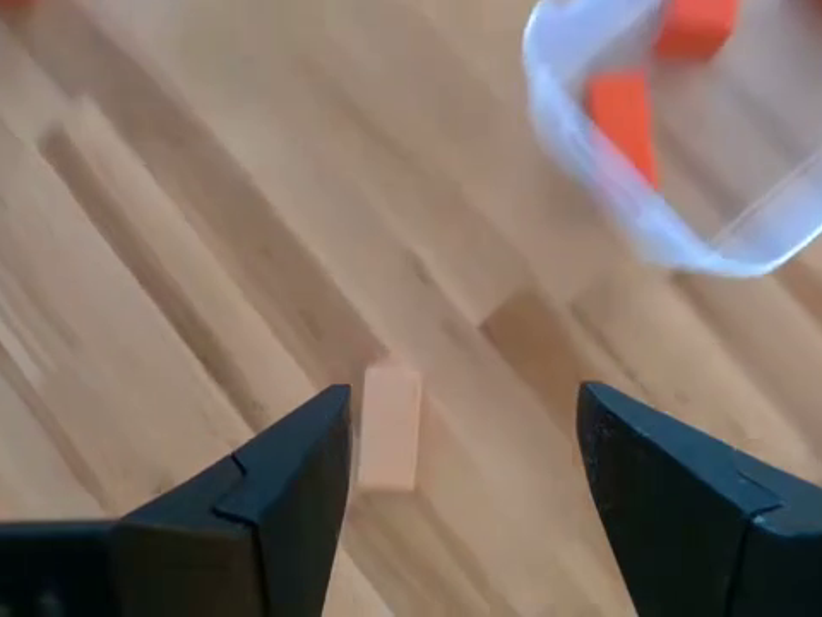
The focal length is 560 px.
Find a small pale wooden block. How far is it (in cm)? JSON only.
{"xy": [394, 383], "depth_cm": 30.1}
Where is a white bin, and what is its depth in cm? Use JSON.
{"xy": [790, 119], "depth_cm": 29.1}
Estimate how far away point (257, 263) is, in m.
0.314
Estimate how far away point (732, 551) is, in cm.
6.2
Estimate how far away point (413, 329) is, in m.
0.304
